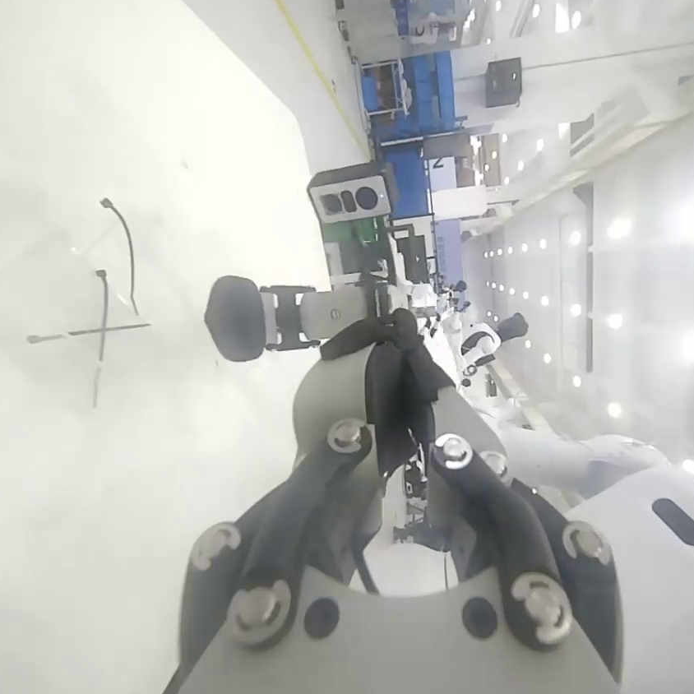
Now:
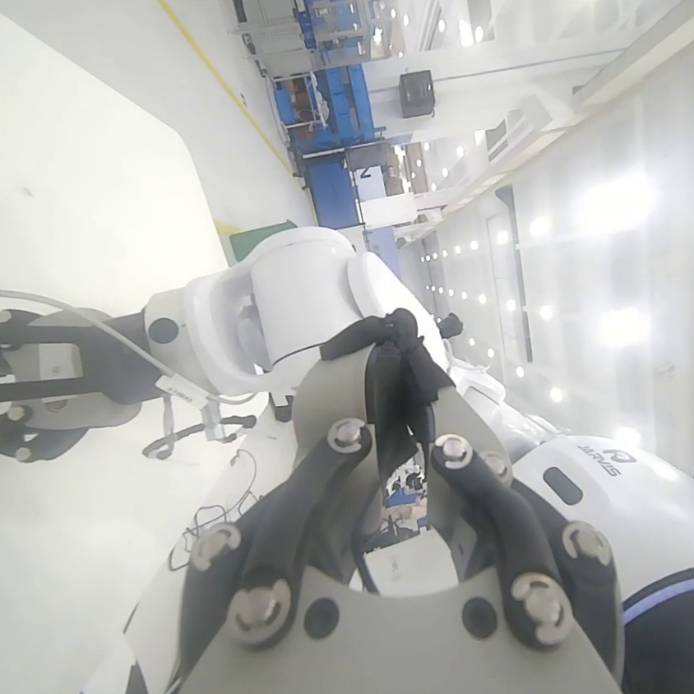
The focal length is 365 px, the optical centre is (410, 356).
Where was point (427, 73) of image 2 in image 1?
[517, 61]
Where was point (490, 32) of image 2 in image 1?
[589, 17]
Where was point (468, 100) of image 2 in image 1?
[556, 90]
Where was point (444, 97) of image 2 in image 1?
[531, 86]
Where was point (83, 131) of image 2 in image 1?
[224, 112]
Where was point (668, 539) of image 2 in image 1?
out of view
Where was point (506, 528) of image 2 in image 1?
on the gripper
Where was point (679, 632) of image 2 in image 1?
out of view
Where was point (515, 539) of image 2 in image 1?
on the gripper
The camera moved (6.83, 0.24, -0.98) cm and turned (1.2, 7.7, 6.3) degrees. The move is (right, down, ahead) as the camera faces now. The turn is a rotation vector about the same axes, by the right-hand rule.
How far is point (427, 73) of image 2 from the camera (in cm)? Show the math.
Same point in image 1: (517, 61)
Lens distortion: small
Without the rotation = (517, 61) rotated by (-1.2, -7.7, -6.3) degrees = (433, 73)
Parallax in x = 433 - 427 = 6 px, too small to triangulate
Estimated depth ~ 489.1 cm
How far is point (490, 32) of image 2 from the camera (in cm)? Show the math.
Same point in image 1: (589, 17)
Lens distortion: small
Without the rotation = (589, 17) rotated by (-1.2, -7.7, -6.3) degrees = (494, 33)
Parallax in x = 494 - 490 = 4 px, too small to triangulate
Estimated depth ~ 518.2 cm
